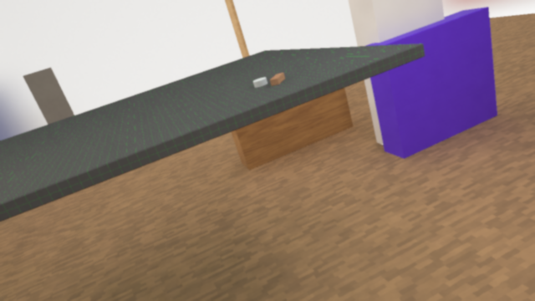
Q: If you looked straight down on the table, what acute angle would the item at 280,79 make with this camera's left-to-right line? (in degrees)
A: 71
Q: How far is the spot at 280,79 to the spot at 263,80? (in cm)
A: 5.3
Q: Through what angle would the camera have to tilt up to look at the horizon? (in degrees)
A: 20
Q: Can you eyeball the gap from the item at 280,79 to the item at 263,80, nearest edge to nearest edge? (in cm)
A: 2.7
